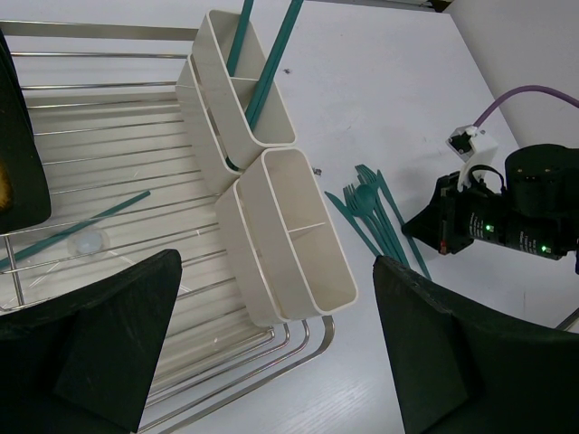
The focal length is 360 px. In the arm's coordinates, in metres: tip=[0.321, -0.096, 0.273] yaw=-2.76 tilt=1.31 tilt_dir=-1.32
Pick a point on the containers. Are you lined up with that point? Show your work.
Containers: at (289, 234)
Where the gripper would land if lowered straight down: (180, 322)
Gap right in the picture ~ 0.051 m
Gap up in the picture ~ 0.052 m
Picture right, in the arm's axes = (cos(yaw), sin(yaw)) = (cos(-2.76), sin(-2.76)) = (-0.928, -0.372)
Picture up, in the arm's axes = (-sin(yaw), cos(yaw)) = (0.372, -0.928)
Move = gap right * picture right + gap up * picture up = 0.051 * (-0.928, -0.372) + 0.052 * (0.372, -0.928) = (-0.028, -0.067) m
Goal = tip + move = (0.321, -0.096) + (-0.028, -0.067) = (0.293, -0.163) m
Distance to move = sqrt((-0.028)**2 + (-0.067)**2) = 0.073 m
Lined up (within 0.02 m)? 0.073 >= 0.02, so no
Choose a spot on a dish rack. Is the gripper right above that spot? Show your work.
Dish rack: at (100, 144)
Where the gripper would land if lowered straight down: (180, 322)
Gap right in the picture ~ -0.105 m
Gap up in the picture ~ 0.176 m
Picture right, in the arm's axes = (cos(yaw), sin(yaw)) = (cos(-2.76), sin(-2.76)) = (-0.928, -0.372)
Picture up, in the arm's axes = (-sin(yaw), cos(yaw)) = (0.372, -0.928)
Move = gap right * picture right + gap up * picture up = -0.105 * (-0.928, -0.372) + 0.176 * (0.372, -0.928) = (0.163, -0.124) m
Goal = tip + move = (0.321, -0.096) + (0.163, -0.124) = (0.484, -0.220) m
Distance to move = sqrt(0.163**2 + (-0.124)**2) = 0.205 m
Lined up (within 0.02 m)? 0.205 >= 0.02, so no
